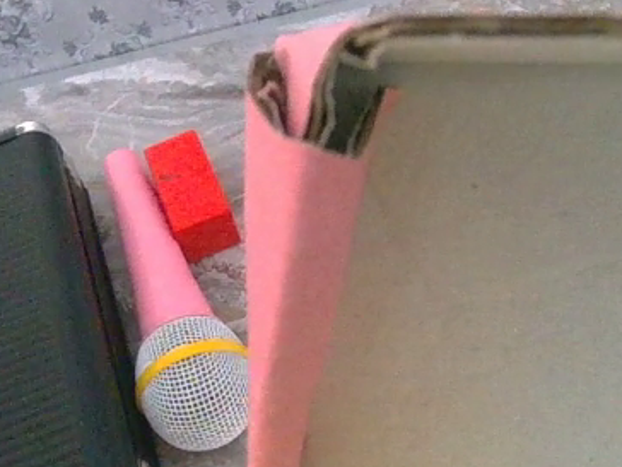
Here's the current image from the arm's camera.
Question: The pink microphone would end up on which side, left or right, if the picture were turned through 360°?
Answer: left

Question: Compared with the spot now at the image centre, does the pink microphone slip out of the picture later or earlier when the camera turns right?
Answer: earlier

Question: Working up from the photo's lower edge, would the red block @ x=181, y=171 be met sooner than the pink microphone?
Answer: no

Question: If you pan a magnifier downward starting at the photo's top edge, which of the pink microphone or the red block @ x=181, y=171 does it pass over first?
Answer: the red block

